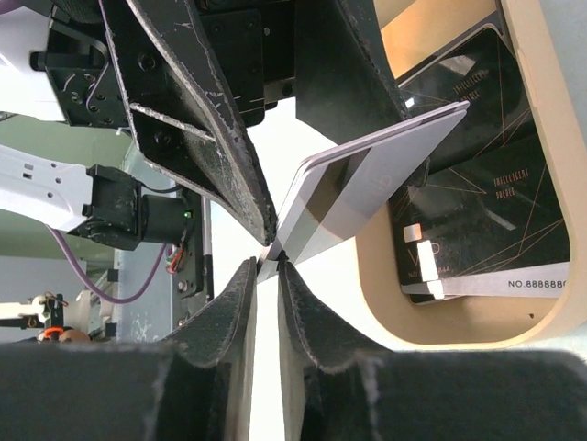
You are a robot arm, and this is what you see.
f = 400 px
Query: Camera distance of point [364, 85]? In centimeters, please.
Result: It's 14.3 centimeters away.
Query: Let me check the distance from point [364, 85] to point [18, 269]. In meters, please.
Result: roughly 2.273 meters
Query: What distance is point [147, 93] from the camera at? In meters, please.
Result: Depth: 0.145 meters.
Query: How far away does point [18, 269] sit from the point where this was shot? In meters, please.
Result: Roughly 1.903 meters.
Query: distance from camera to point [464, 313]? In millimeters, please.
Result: About 197 millimeters from the camera.
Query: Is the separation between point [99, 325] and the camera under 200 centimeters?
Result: yes
